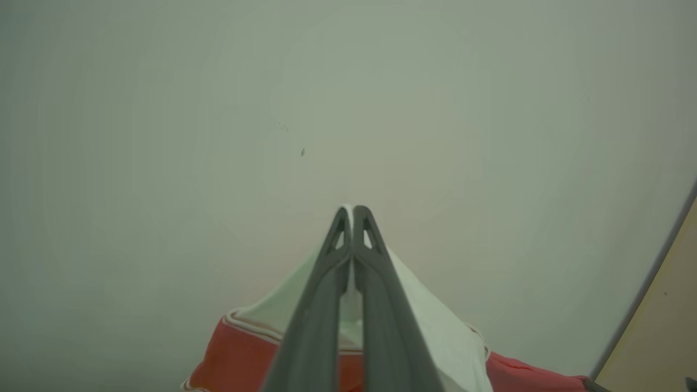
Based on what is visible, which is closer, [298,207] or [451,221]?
[298,207]

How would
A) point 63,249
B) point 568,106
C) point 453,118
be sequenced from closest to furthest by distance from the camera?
point 63,249, point 453,118, point 568,106

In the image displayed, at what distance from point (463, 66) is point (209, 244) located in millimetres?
437

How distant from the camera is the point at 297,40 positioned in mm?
299

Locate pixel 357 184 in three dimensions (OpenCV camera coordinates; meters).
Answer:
(0.010, -0.033, 0.369)

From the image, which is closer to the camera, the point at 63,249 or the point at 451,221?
the point at 63,249

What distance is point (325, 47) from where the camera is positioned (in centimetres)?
31.4

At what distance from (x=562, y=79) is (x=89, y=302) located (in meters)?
0.791

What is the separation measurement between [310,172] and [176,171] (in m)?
0.146

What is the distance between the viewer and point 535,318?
667mm

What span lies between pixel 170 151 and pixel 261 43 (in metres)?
0.151

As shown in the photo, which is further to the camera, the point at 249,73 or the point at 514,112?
the point at 514,112

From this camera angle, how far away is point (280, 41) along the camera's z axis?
0.957 feet

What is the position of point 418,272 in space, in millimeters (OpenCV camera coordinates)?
(117, 111, 455)

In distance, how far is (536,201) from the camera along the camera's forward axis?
55.2cm

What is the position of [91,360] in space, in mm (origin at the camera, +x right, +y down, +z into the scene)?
(-288, 170, 275)

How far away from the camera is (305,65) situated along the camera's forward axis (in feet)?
1.011

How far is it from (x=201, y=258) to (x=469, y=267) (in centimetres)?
45.5

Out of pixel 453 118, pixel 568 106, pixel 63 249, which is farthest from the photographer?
pixel 568 106

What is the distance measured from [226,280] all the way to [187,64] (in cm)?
24.1

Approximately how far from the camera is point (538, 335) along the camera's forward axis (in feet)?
2.289

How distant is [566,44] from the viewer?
46.8cm

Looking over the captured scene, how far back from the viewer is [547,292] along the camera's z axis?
2.183 ft
